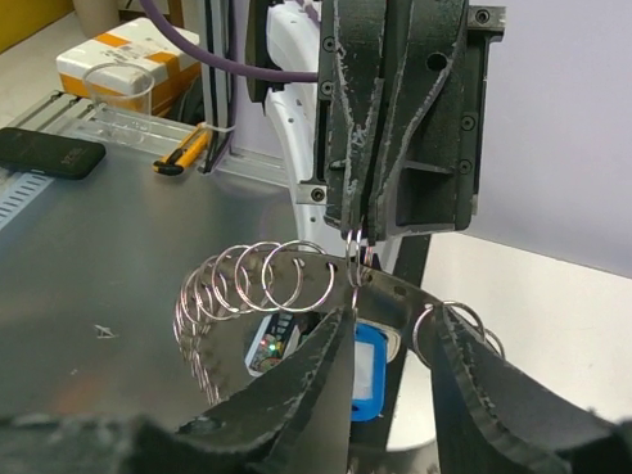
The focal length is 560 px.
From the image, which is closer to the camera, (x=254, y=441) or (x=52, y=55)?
(x=254, y=441)

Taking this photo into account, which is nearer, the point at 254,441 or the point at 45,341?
the point at 254,441

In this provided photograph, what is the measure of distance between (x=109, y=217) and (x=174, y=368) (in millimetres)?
243

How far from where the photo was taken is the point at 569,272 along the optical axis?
2.381ft

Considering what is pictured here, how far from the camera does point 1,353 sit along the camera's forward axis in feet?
1.94

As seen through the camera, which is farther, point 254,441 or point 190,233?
point 190,233

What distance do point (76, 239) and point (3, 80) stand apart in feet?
6.31

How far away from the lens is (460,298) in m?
0.68

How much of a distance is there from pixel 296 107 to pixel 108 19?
2326 mm

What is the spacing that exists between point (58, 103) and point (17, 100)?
4.932ft

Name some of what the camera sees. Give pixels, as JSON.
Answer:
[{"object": "blue oval plastic tag", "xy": [370, 373]}]

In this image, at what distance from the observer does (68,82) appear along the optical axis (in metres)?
1.25

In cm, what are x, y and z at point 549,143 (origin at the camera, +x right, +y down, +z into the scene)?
(30.2, -12.2, 68.5)

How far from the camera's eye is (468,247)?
29.42 inches

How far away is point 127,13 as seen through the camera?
103.52 inches

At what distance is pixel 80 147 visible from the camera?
807 mm

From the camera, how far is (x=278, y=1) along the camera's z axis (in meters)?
0.49

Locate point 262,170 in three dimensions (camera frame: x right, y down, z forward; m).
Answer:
(-0.073, -0.096, 0.824)
